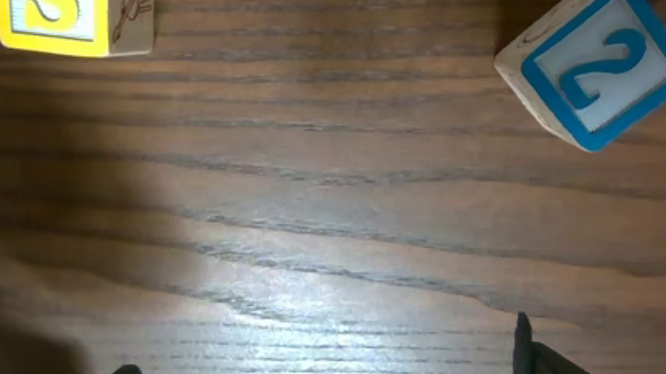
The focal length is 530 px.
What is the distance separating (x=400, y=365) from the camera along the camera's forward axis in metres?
0.185

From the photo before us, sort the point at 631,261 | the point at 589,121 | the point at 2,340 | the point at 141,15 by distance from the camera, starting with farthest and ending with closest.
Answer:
the point at 2,340
the point at 631,261
the point at 141,15
the point at 589,121

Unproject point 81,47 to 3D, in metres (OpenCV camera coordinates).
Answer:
(-0.064, -0.035, 0.132)

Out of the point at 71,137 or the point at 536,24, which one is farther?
the point at 71,137

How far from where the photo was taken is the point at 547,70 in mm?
125

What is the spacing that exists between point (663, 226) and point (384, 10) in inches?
4.30

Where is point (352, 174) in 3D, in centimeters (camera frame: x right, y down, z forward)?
(0.6, -0.4, 16.7)

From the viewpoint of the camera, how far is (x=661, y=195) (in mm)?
162

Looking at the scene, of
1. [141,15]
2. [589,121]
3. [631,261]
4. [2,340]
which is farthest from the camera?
[2,340]

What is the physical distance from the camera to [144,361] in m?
0.192

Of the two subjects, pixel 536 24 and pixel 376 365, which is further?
pixel 376 365

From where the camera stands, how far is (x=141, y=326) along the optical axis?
18.8 centimetres

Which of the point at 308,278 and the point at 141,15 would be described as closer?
the point at 141,15

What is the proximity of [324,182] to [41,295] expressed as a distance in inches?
4.52

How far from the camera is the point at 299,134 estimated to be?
0.540 feet

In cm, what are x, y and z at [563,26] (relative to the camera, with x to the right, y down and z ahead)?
(5.3, -3.7, 12.2)

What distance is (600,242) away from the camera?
0.168 metres

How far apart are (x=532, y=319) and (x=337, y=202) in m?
0.077

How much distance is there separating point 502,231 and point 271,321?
3.33 inches

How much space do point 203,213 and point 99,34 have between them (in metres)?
0.066

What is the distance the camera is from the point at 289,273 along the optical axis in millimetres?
178

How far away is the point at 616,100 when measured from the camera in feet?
0.413

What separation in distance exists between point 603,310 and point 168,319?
0.494 ft
